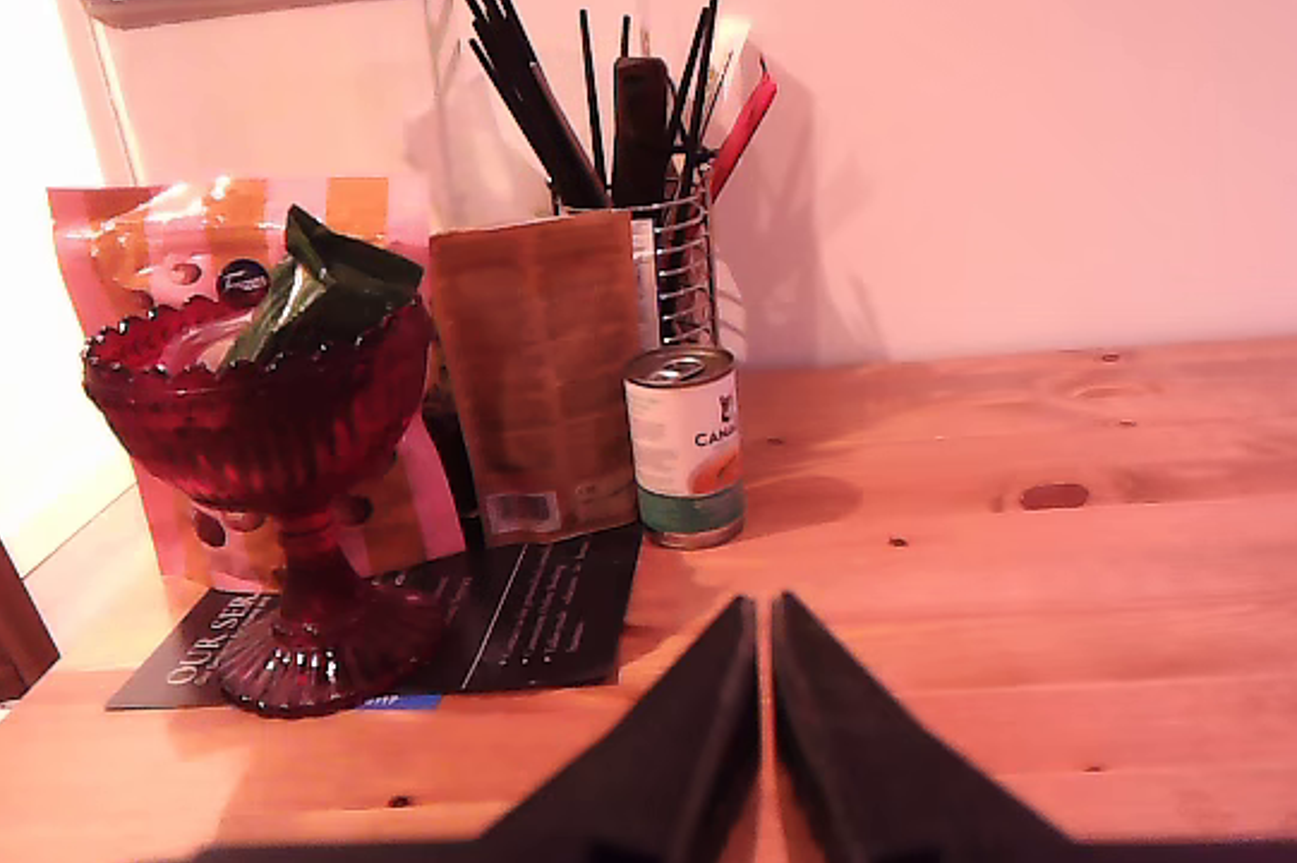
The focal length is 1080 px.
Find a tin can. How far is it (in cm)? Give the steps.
Position in the image: (679, 389)
Edge pixels: (633, 451), (740, 443)
Span in pixels = √((740 - 633)² + (451 - 443)²) = 107 px
Real span ≈ 5.2 cm
Depth = focal length · real span / span in pixels = 1080 · 5.2 / 107 = 52.5 cm
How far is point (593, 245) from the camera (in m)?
0.472
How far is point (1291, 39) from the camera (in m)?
0.650
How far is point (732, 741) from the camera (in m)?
0.107
